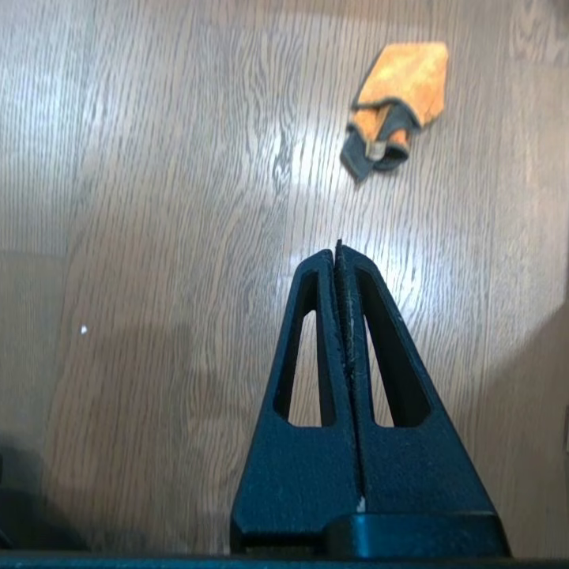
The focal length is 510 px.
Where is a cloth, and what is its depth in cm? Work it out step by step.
Location: (399, 99)
Edges: (356, 180), (432, 43)
Size in pixels = √((432 - 356)² + (180 - 43)²) = 157 px
Real size ≈ 19.8 cm
Distance from the camera = focal length · real size / size in pixels = 510 · 19.8 / 157 = 64.3 cm
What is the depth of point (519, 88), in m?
0.650
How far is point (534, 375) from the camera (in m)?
0.623
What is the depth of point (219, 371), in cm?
60.6
